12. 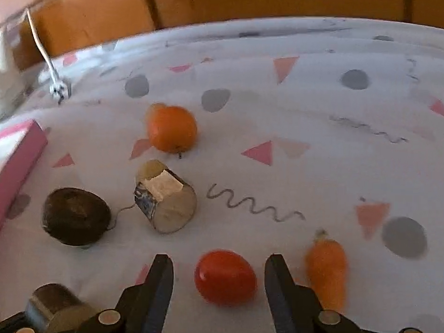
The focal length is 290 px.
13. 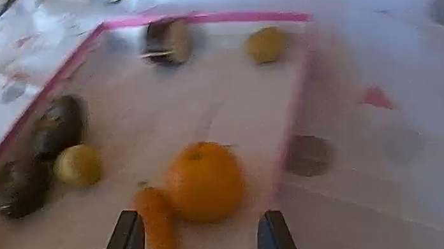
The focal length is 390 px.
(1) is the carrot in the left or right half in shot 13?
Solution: left
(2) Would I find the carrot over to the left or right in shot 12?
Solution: right
